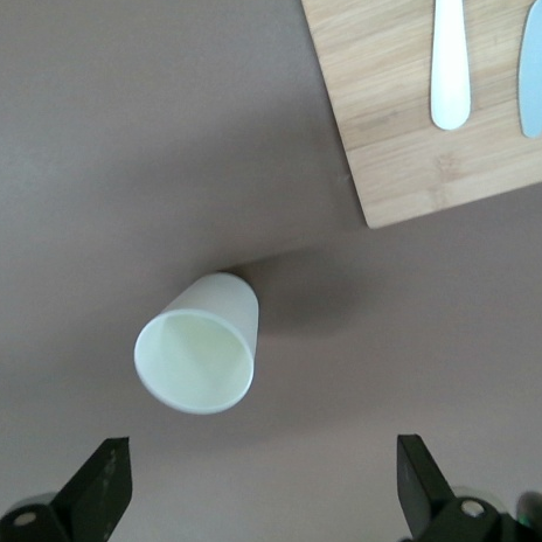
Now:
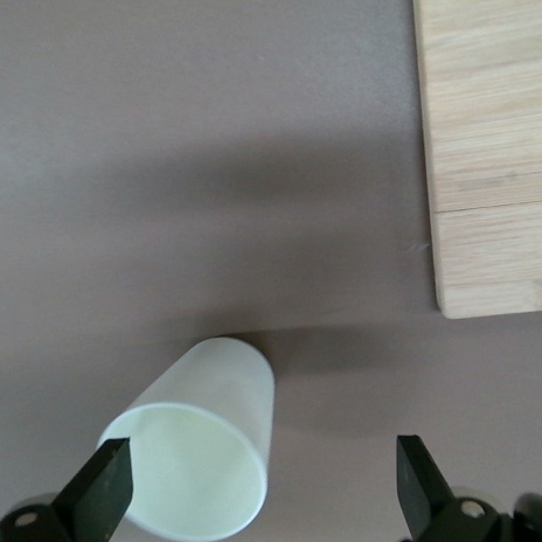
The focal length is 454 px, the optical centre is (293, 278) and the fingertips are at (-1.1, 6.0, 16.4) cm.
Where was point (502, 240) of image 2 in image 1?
[398, 162]
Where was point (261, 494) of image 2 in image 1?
[251, 369]
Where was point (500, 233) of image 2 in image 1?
[395, 157]
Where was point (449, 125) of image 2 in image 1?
[341, 85]
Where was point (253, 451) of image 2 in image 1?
[241, 337]
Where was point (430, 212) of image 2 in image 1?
[344, 150]
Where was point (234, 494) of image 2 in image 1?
[234, 378]
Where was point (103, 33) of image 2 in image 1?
[84, 59]
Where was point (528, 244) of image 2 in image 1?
[417, 162]
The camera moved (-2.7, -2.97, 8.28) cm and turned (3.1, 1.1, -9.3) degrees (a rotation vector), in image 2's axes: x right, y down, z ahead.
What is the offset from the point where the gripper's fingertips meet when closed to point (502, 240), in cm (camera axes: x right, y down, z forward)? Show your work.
Same point in image 1: (398, 162)
Lens distortion: small
Corrected for the turn = (398, 162) rotated by (-3.1, -1.1, 9.3) degrees = (403, 206)
Disparity in x = 403 − 502 = -99 px
Pixels from centre = 403 − 293 = 110 px
Depth = (focal length × move right − pixels from centre × move ahead) ÷ disparity = (454 × (-2.7) − 110 × 8.28) ÷ (-99) = (-1225.8 − 910.8) ÷ (-99) = -2136.6 ÷ (-99) = 21.6 cm
Right of the camera = (x − centre x) × depth ÷ focal length = (502 − 293) × 21.6 ÷ 454 = 9.9 cm
Down from the camera = (y − centre y) × depth ÷ focal length = (240 − 278) × 21.6 ÷ 454 = -1.8 cm
From the fingertips = (right, down, depth) − fingertips = (9.9, -1.8, 21.6) − (-1.1, 6.0, 16.4) = (11.0, -7.8, 5.2) cm
Would the fingertips close on that exact spot? no
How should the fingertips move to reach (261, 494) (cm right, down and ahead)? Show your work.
Same point in image 1: (251, 369)
Lens distortion: small
Corrected for the turn = (251, 369) rotated by (-3.1, -1.1, 9.3) degrees = (225, 386)
Disparity in y = 386 − 494 = -108 px
Pixels from centre = 386 − 278 = 108 px
Depth = (focal length × move down − pixels from centre × move ahead) ÷ disparity = (454 × (-2.97) − 108 × 8.28) ÷ (-108) = (-1348.38 − 894.24) ÷ (-108) = -2242.62 ÷ (-108) = 20.8 cm
Right of the camera = (x − centre x) × depth ÷ focal length = (261 − 293) × 20.8 ÷ 454 = -1.5 cm
Down from the camera = (y − centre y) × depth ÷ focal length = (494 − 278) × 20.8 ÷ 454 = 9.9 cm
From the fingertips = (right, down, depth) − fingertips = (-1.5, 9.9, 20.8) − (-1.1, 6.0, 16.4) = (-0.4, 3.9, 4.4) cm
Would the fingertips close on that exact spot? no
